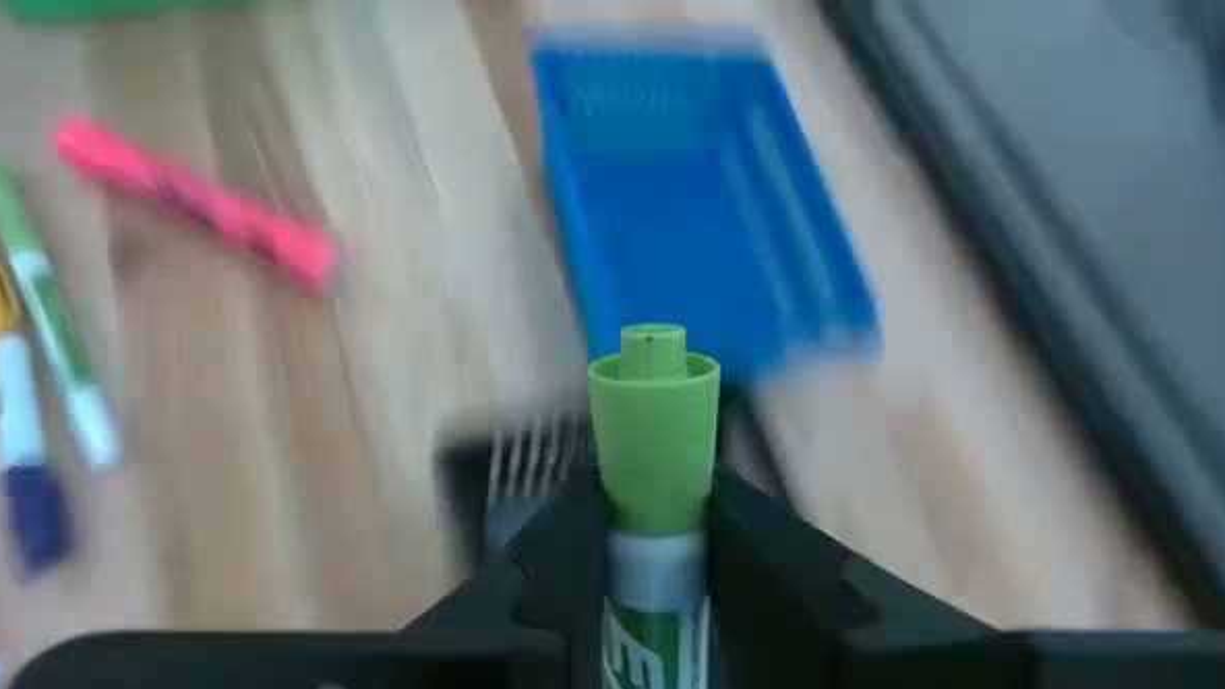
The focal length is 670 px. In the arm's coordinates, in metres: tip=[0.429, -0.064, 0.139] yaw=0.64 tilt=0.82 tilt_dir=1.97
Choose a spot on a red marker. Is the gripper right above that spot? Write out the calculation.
Red marker: pixel (282, 241)
Going straight down, the gripper lands at: (653, 489)
Gap right in the image: about -0.100 m
Gap up in the image: about 0.127 m
Image right, in the arm's axes = (cos(yaw), sin(yaw)) = (cos(0.64), sin(0.64)) = (0.802, 0.597)
Image up, in the arm's axes = (-sin(yaw), cos(yaw)) = (-0.597, 0.802)
Move = gap right * image right + gap up * image up = -0.100 * (0.802, 0.597) + 0.127 * (-0.597, 0.802) = (-0.156, 0.042) m
Goal = tip + move = (0.429, -0.064) + (-0.156, 0.042) = (0.273, -0.022) m
Distance to move = sqrt((-0.156)^2 + 0.042^2) = 0.162 m
Lined up (within 0.02 m)? 0.162 >= 0.02, so no
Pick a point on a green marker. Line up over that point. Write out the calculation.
Green marker: pixel (30, 261)
Going straight down, the gripper lands at: (653, 489)
Gap right in the image: about -0.182 m
Gap up in the image: about 0.107 m
Image right, in the arm's axes = (cos(yaw), sin(yaw)) = (cos(0.64), sin(0.64)) = (0.802, 0.597)
Image up, in the arm's axes = (-sin(yaw), cos(yaw)) = (-0.597, 0.802)
Move = gap right * image right + gap up * image up = -0.182 * (0.802, 0.597) + 0.107 * (-0.597, 0.802) = (-0.210, -0.023) m
Goal = tip + move = (0.429, -0.064) + (-0.210, -0.023) = (0.219, -0.087) m
Distance to move = sqrt((-0.210)^2 + (-0.023)^2) = 0.211 m
Already lined up (within 0.02 m)? 0.211 >= 0.02, so no
